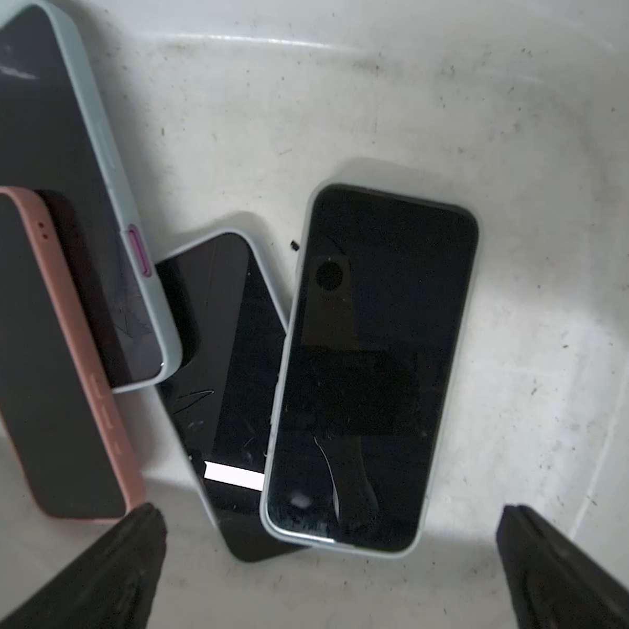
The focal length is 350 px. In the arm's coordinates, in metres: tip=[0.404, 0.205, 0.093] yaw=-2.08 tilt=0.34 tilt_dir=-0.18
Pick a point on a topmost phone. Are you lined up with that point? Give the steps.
Topmost phone: pixel (368, 370)
Spot straight below the gripper: (349, 418)
Offset right in the image ~ 0.008 m
Offset up in the image ~ 0.021 m
Image right, in the arm's axes = (cos(yaw), sin(yaw)) = (cos(-2.08), sin(-2.08)) = (-0.487, -0.873)
Image up, in the arm's axes = (-sin(yaw), cos(yaw)) = (0.873, -0.487)
Move = offset right * image right + offset up * image up = 0.008 * (-0.487, -0.873) + 0.021 * (0.873, -0.487) = (0.014, -0.017) m
Goal = tip + move = (0.404, 0.205) + (0.014, -0.017) = (0.418, 0.188) m
Distance to move = sqrt(0.014**2 + (-0.017)**2) = 0.022 m
Lined up (within 0.02 m)? 0.022 >= 0.02, so no
